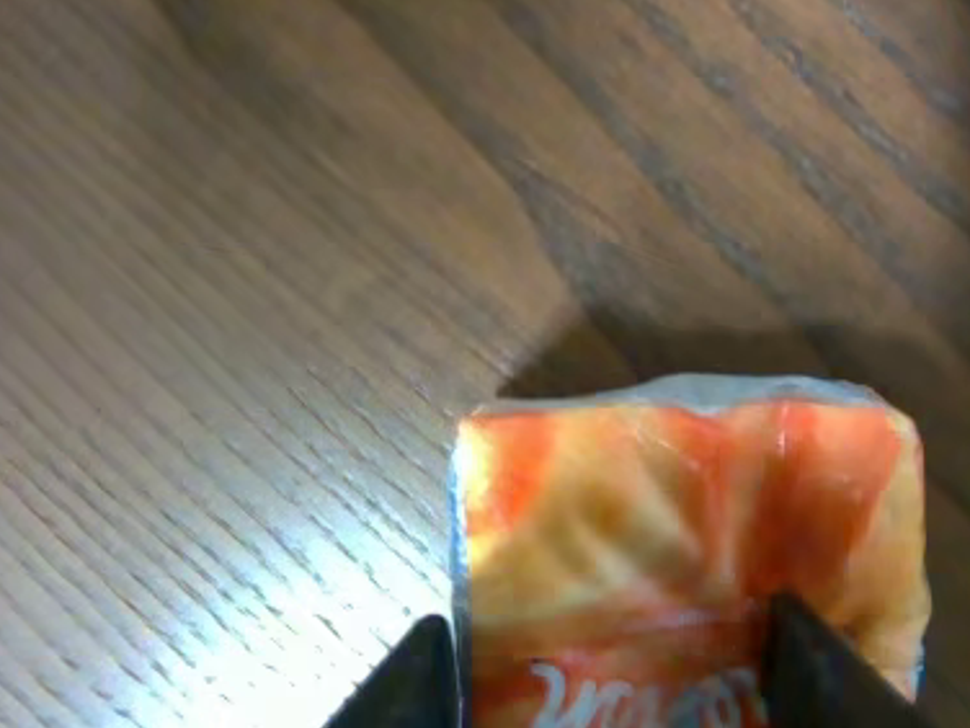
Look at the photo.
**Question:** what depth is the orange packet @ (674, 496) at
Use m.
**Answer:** 0.083

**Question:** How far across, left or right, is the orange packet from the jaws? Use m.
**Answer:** 0.009 to the right

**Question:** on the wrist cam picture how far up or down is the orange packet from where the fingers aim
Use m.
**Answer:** 0.025 up

